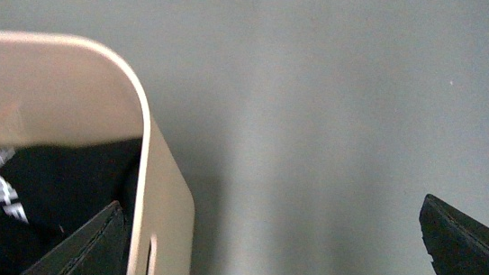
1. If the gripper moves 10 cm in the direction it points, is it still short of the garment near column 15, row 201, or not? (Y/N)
Y
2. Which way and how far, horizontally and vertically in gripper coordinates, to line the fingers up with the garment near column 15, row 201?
Shift 20.8 cm left and 15.0 cm down.
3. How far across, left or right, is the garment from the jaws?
Close to 20.8 cm left.
